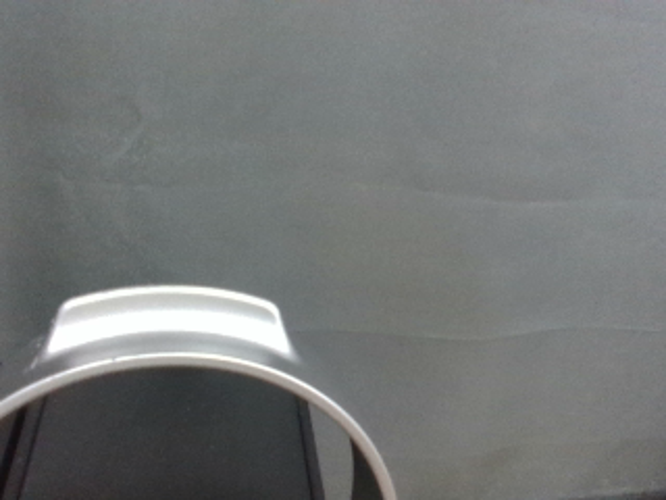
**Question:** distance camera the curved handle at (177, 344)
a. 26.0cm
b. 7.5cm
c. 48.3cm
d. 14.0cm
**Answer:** d. 14.0cm

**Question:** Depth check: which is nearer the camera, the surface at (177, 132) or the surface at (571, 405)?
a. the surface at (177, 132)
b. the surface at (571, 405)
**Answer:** a. the surface at (177, 132)

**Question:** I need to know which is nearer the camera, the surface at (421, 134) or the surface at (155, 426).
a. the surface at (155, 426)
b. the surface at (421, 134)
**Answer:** a. the surface at (155, 426)

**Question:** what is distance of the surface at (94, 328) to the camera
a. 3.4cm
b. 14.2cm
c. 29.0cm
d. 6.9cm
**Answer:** b. 14.2cm

